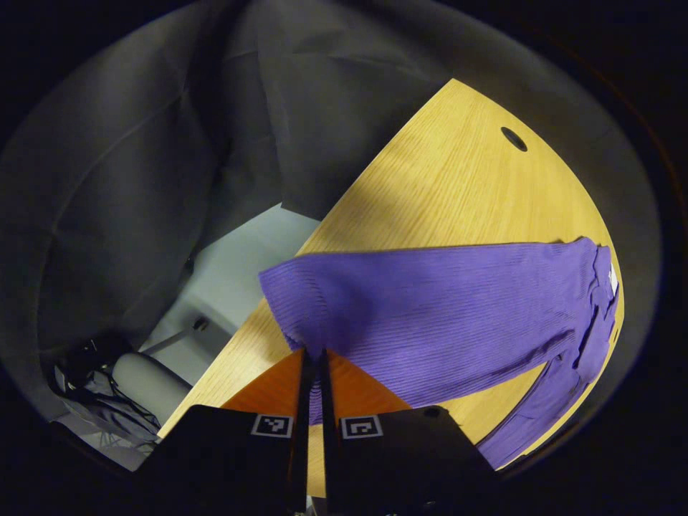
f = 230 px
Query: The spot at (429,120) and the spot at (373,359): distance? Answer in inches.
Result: 11.4in
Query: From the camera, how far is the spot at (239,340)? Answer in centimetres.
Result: 14.3cm
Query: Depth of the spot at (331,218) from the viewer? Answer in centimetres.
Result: 17.2cm
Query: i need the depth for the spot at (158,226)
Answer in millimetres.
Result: 389mm
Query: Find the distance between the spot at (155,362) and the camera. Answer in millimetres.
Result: 314mm
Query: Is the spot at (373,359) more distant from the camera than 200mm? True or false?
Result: False
